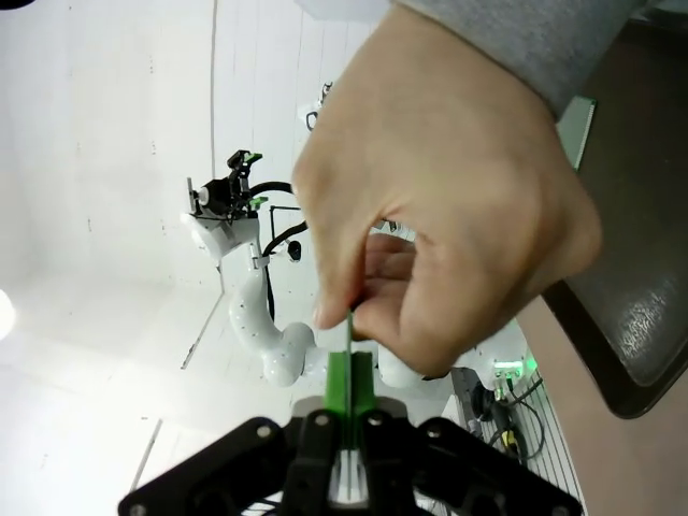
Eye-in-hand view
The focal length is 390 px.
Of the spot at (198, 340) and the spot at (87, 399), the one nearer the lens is the spot at (87, 399).
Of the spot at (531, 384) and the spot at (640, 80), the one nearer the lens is the spot at (640, 80).
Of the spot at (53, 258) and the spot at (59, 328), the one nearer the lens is the spot at (59, 328).
